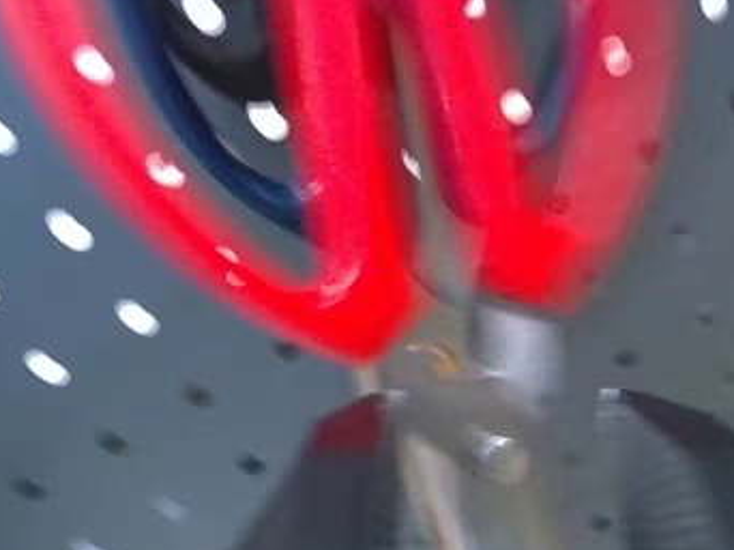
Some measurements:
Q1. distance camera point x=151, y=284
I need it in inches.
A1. 7.3

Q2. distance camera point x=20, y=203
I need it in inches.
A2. 6.9

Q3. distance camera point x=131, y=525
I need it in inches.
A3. 8.4

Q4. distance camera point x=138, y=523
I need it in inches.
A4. 8.4

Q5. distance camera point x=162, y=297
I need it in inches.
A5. 7.3

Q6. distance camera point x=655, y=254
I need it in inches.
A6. 7.8

